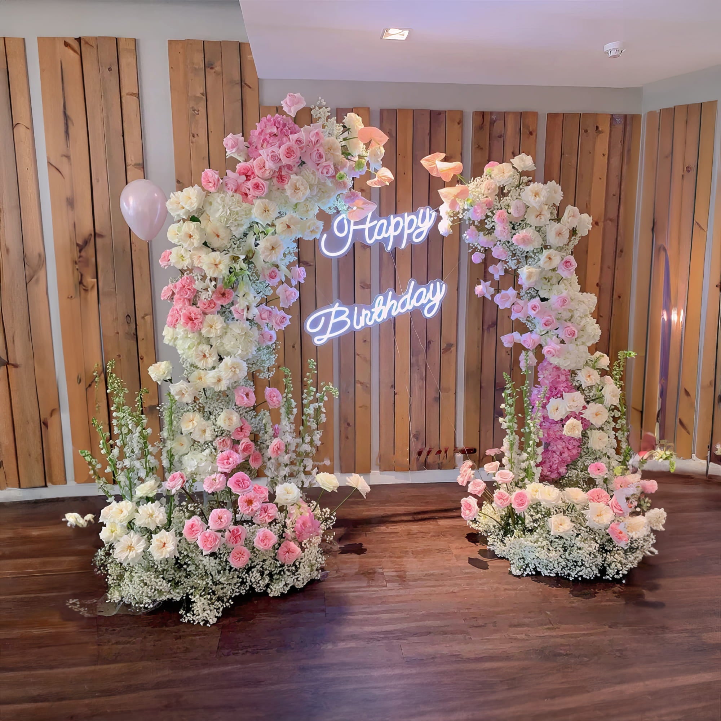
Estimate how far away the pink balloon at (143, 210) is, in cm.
351.6
